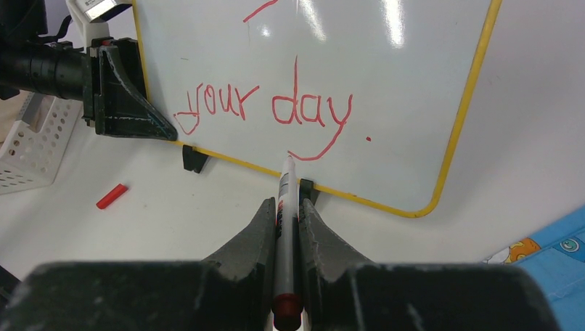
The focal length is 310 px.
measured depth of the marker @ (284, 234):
11.7 centimetres
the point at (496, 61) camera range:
37.0 centimetres
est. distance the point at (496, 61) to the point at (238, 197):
34.4 centimetres
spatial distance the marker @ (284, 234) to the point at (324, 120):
18.3 centimetres
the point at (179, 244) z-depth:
35.5 centimetres
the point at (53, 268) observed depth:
3.4 centimetres
